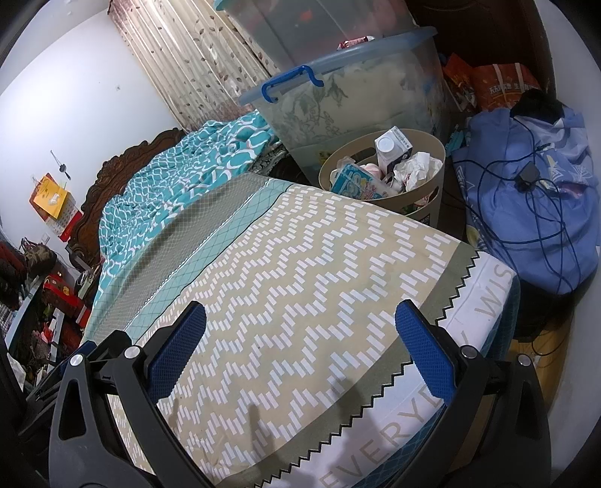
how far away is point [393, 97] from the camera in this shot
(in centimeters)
Roughly 33.8 centimeters.
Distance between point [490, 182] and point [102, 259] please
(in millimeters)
Just about 2394 millimeters.
